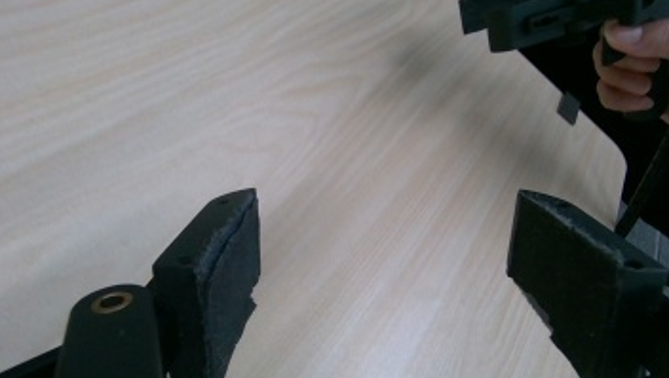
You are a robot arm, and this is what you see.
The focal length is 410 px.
Query: From the camera's point of view, is the point at [554, 116] more than 30 centimetres away?
Result: Yep
Query: How far is the point at [441, 198] from me, looking through this camera, in cm? Answer in a sentence.
Result: Relative to the camera, the point at [441, 198] sits at a depth of 27.0 centimetres.
Query: Can you tell how far the point at [647, 48] is from the camera, in cm? Tell me briefly.
Result: The point at [647, 48] sits 22.7 centimetres from the camera.
Query: What depth does the camera see the point at [660, 333] at, in cm? Answer in a sentence.
Result: In this image, the depth of the point at [660, 333] is roughly 6.6 centimetres.
Query: I'd like to know which is nearer the camera: the point at [160, 171] or the point at [215, 236]. Answer in a sentence.
Result: Measured from the camera, the closer of the point at [160, 171] and the point at [215, 236] is the point at [215, 236].
Query: From the camera, how far is the point at [352, 358], in cm? Answer in a sentence.
Result: In this image, the depth of the point at [352, 358] is roughly 19.3 centimetres.
Query: Distance, the point at [660, 333] to the point at [647, 48], in cm? Answer in a sentence.
Result: Taking depth into account, the point at [660, 333] and the point at [647, 48] are 22.8 centimetres apart.
Query: Now find how far the point at [352, 358] is from the point at [554, 116]. Measure in cm. Answer in a sentence.
Result: The 3D distance between the point at [554, 116] and the point at [352, 358] comes to 31.6 centimetres.
